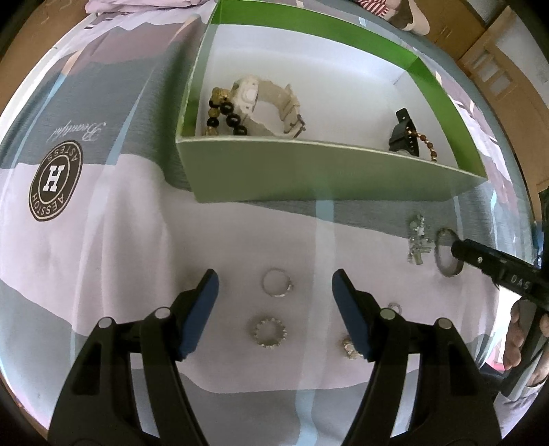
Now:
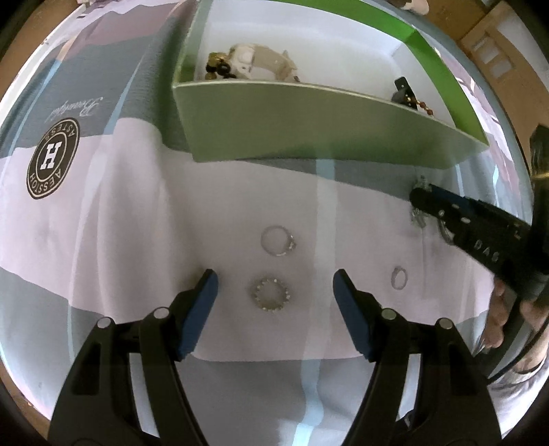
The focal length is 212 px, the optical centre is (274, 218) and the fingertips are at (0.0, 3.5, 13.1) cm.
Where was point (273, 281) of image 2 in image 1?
[271, 320]
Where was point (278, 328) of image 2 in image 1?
[275, 363]
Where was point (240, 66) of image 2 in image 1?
[244, 106]
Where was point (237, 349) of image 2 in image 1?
[235, 382]
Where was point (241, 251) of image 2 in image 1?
[241, 292]
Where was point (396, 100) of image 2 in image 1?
[397, 136]
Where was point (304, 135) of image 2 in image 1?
[304, 180]
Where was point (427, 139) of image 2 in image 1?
[425, 178]
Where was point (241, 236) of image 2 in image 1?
[241, 278]
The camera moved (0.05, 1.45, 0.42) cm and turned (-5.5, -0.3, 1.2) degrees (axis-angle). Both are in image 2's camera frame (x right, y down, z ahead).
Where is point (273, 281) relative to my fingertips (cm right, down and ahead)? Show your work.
In image 1: (271, 320)
Lens distortion: too large to triangulate
Estimated depth ~ 12.6 cm
Right of the camera ~ -0.1 cm
Down from the camera ~ 3.9 cm
Offset = (right, down, depth) - fingertips = (-0.1, 3.9, 12.6) - (0.0, 3.5, 13.1) = (-0.1, 0.4, -0.5) cm
Would the fingertips close on that exact spot? yes
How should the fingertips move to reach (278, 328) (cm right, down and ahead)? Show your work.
In image 1: (275, 363)
Lens distortion: too large to triangulate
Estimated depth ~ 12.1 cm
Right of the camera ~ 0.2 cm
Down from the camera ~ 7.0 cm
Offset = (right, down, depth) - fingertips = (0.2, 7.0, 12.1) - (0.0, 3.5, 13.1) = (0.2, 3.5, -1.0) cm
Would the fingertips close on that exact spot? no
